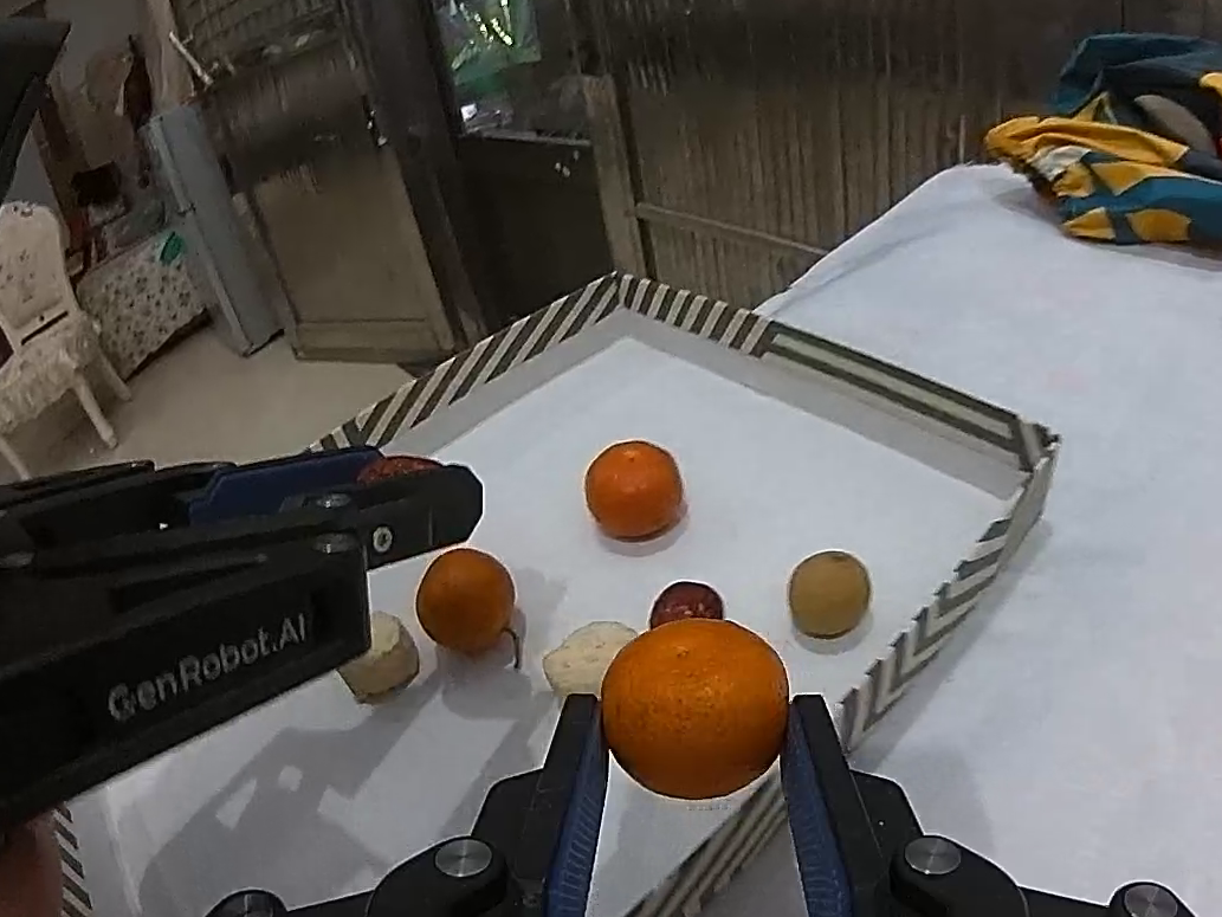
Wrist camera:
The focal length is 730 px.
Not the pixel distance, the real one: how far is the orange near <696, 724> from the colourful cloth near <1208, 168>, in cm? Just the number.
50.7
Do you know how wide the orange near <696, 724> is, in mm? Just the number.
31
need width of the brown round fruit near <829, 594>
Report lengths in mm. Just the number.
25
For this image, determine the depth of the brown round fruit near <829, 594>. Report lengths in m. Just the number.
0.205
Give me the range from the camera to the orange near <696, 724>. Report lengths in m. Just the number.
0.109
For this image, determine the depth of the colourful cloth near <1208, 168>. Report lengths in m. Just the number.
0.348
